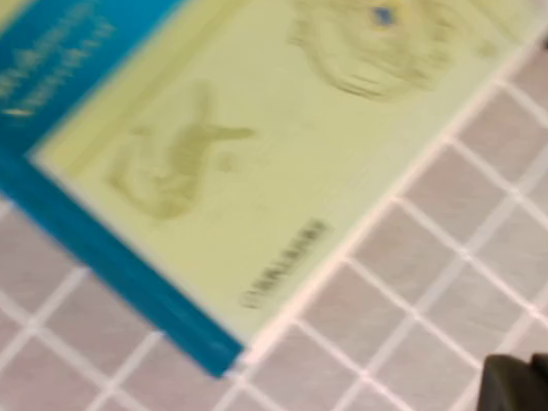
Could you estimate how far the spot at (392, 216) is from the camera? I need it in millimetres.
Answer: 321 millimetres
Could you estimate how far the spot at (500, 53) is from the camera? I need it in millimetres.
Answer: 265 millimetres
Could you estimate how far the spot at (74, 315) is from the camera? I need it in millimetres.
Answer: 298 millimetres
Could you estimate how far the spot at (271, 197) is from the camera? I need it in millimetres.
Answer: 253 millimetres
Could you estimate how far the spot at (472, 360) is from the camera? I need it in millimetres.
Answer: 323 millimetres
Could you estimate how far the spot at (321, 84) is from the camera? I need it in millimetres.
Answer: 256 millimetres
